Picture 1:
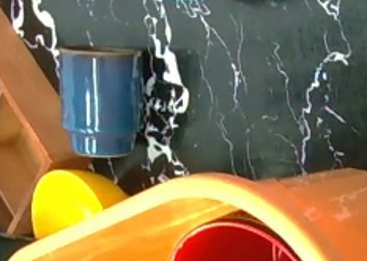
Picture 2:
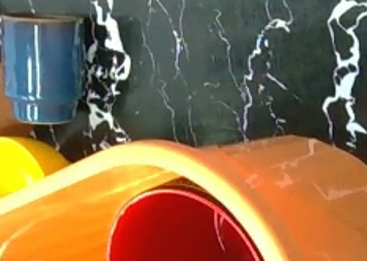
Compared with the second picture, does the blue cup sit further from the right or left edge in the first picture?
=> left
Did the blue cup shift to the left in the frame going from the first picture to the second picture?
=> yes
